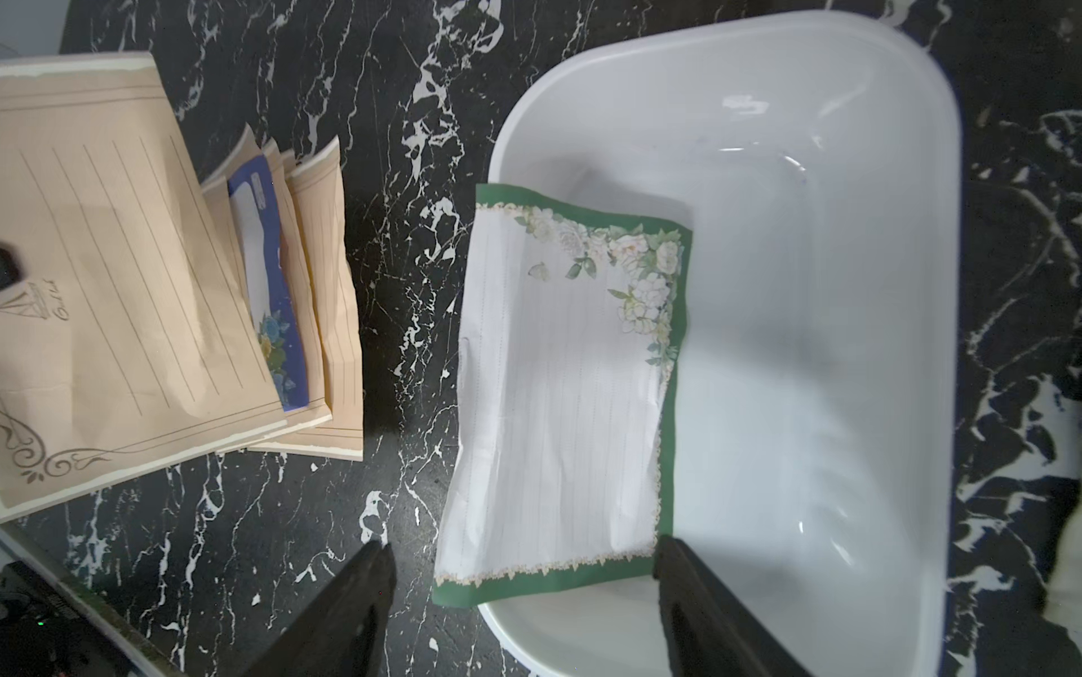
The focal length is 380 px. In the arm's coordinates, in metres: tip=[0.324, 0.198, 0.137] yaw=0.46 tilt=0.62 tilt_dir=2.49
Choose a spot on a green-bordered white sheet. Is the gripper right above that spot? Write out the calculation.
Green-bordered white sheet: pixel (563, 398)
Where the gripper would land: (585, 473)
Offset right in the picture ≈ -0.009 m
Offset up in the picture ≈ 0.034 m
Picture right, in the arm's axes = (cos(yaw), sin(yaw)) = (cos(0.46), sin(0.46)) = (0.896, 0.444)
Picture up, in the arm's axes = (-sin(yaw), cos(yaw)) = (-0.444, 0.896)
Move = offset right × picture right + offset up × picture up = -0.009 × (0.896, 0.444) + 0.034 × (-0.444, 0.896) = (-0.023, 0.026) m
New position = tip + move = (0.324, 0.198) + (-0.023, 0.026) = (0.301, 0.224) m
Distance to move = √((-0.023)² + 0.026²) = 0.035 m
Lined up (within 0.02 m)? 0.035 ≥ 0.02, so no
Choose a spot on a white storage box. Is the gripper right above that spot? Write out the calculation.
White storage box: pixel (879, 77)
Where the gripper would land: (585, 473)
Offset right in the picture ≈ 0.109 m
Offset up in the picture ≈ 0.140 m
Picture right, in the arm's axes = (cos(yaw), sin(yaw)) = (cos(0.46), sin(0.46)) = (0.896, 0.444)
Picture up, in the arm's axes = (-sin(yaw), cos(yaw)) = (-0.444, 0.896)
Move = offset right × picture right + offset up × picture up = 0.109 × (0.896, 0.444) + 0.140 × (-0.444, 0.896) = (0.036, 0.174) m
New position = tip + move = (0.324, 0.198) + (0.036, 0.174) = (0.360, 0.372) m
Distance to move = √(0.036² + 0.174²) = 0.178 m
Lined up (within 0.02 m)? 0.178 ≥ 0.02, so no
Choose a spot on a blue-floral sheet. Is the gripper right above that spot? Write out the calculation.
Blue-floral sheet: pixel (264, 275)
Where the gripper would land: (585, 473)
Offset right in the picture ≈ -0.227 m
Offset up in the picture ≈ 0.108 m
Picture right, in the arm's axes = (cos(yaw), sin(yaw)) = (cos(0.46), sin(0.46)) = (0.896, 0.444)
Picture up, in the arm's axes = (-sin(yaw), cos(yaw)) = (-0.444, 0.896)
Move = offset right × picture right + offset up × picture up = -0.227 × (0.896, 0.444) + 0.108 × (-0.444, 0.896) = (-0.251, -0.004) m
New position = tip + move = (0.324, 0.198) + (-0.251, -0.004) = (0.073, 0.194) m
Distance to move = √((-0.251)² + (-0.004)²) = 0.251 m
Lined up (within 0.02 m)? 0.251 ≥ 0.02, so no
